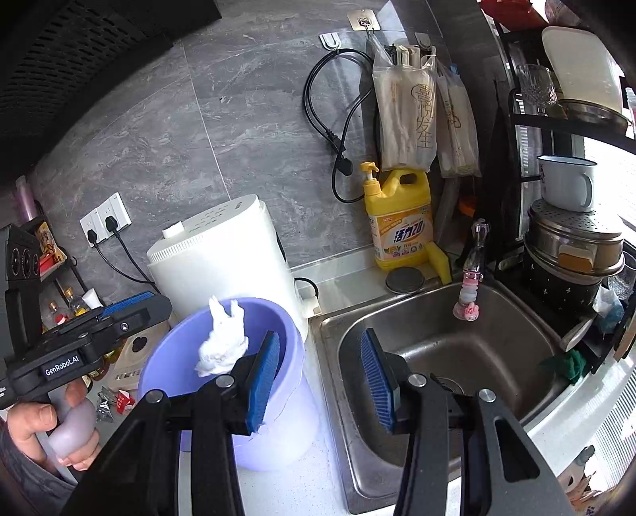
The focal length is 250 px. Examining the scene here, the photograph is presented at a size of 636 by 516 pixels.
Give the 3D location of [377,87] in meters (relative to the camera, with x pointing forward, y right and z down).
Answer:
(0.349, 0.110, -0.344)

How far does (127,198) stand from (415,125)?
623 millimetres

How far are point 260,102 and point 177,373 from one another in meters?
0.480

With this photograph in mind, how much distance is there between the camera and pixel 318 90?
15.04 inches

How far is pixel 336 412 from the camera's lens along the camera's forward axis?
0.949 feet

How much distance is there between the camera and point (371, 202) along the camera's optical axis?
0.442 metres

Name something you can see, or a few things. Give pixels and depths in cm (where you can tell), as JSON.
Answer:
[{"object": "purple bucket", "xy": [167, 357], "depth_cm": 24.6}, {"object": "steel sink", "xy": [449, 341], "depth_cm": 48.2}, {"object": "crumpled white tissue", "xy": [221, 343]}, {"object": "tap", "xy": [475, 254], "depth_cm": 33.6}, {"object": "loaded dish rack", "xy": [572, 238]}, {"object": "yellow detergent bottle", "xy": [400, 222], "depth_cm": 45.6}]

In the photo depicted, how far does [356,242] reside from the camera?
0.554 meters

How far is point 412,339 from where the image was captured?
0.491 metres

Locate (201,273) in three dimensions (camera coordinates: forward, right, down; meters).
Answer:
(0.284, -0.147, 0.002)

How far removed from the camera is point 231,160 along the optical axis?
1.408 ft

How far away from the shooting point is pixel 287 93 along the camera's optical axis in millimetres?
379

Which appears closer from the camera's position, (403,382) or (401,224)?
(403,382)

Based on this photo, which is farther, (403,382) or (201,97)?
(201,97)

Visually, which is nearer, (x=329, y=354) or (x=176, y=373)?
(x=176, y=373)

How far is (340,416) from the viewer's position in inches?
11.11

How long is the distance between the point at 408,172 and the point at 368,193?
3.72 inches

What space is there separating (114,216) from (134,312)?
479 millimetres
